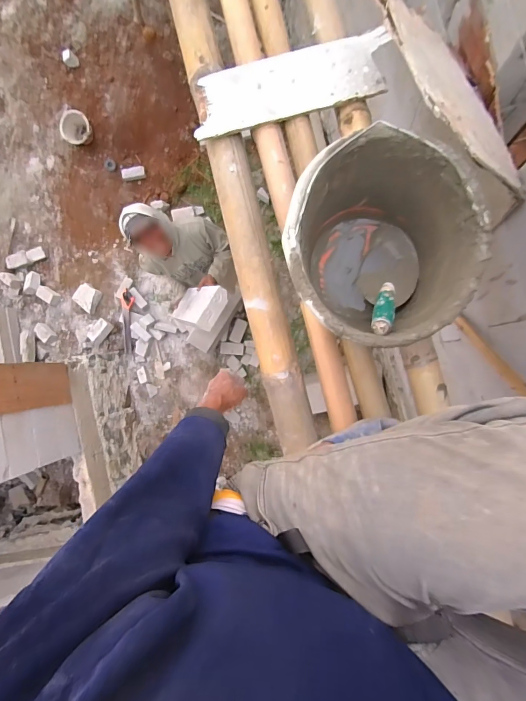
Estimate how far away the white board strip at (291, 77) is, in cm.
69.8
